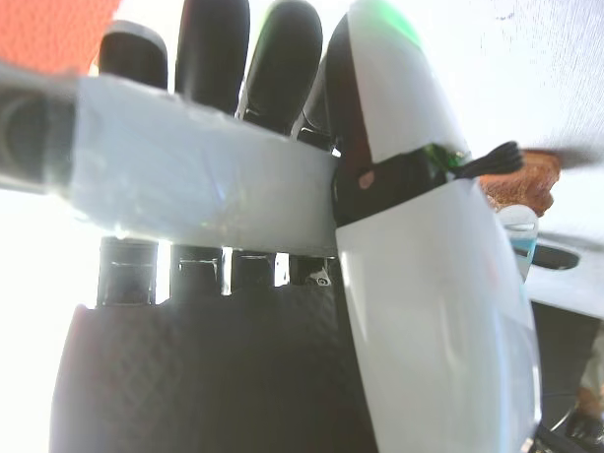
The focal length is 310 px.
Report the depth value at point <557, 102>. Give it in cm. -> 13.2 cm
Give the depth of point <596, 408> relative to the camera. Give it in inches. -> 33.7 in
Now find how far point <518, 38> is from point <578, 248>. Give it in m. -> 0.252 m
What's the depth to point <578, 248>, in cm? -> 27.0 cm
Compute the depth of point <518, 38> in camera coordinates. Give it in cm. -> 11.2 cm
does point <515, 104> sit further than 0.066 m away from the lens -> Yes
